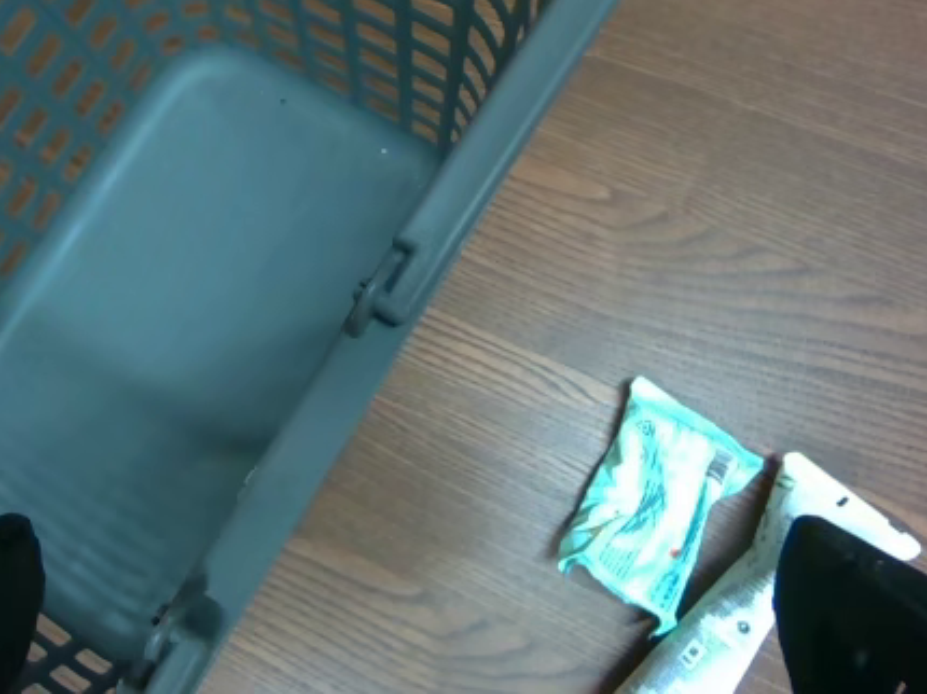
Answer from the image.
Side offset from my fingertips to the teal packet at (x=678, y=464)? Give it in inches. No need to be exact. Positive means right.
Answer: +6
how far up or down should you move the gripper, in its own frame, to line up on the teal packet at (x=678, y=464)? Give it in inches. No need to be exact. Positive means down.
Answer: +7
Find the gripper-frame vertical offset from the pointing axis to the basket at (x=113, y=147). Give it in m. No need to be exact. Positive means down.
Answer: +0.04
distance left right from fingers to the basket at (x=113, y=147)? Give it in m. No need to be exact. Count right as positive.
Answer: -0.19
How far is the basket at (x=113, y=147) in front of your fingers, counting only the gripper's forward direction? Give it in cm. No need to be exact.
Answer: 40
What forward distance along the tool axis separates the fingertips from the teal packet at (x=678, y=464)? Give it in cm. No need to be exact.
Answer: 25
